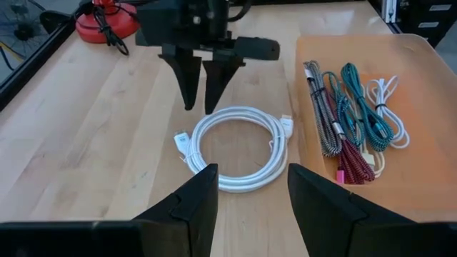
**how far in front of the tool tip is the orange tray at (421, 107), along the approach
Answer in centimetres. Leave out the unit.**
23.8

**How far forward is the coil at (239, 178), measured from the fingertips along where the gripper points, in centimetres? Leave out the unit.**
14.6

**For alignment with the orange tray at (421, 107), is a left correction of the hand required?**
nope

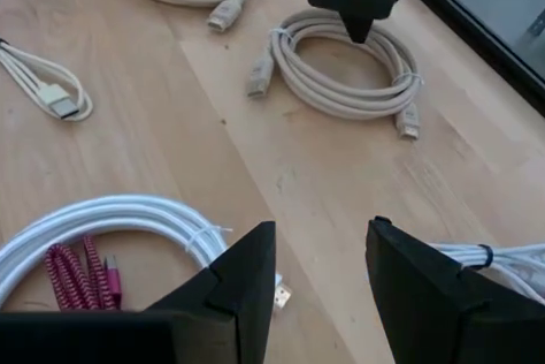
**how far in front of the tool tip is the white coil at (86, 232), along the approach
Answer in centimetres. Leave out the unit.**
7.4

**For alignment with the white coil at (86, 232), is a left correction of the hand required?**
yep

